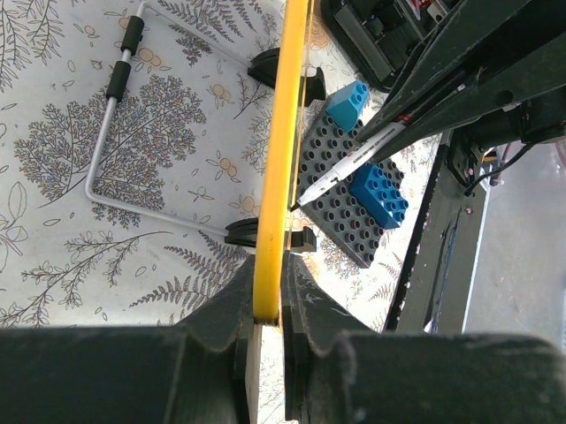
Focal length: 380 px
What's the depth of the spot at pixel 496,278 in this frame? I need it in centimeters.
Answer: 56.1 cm
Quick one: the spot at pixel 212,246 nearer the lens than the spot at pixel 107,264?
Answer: no
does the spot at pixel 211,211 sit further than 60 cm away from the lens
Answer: no
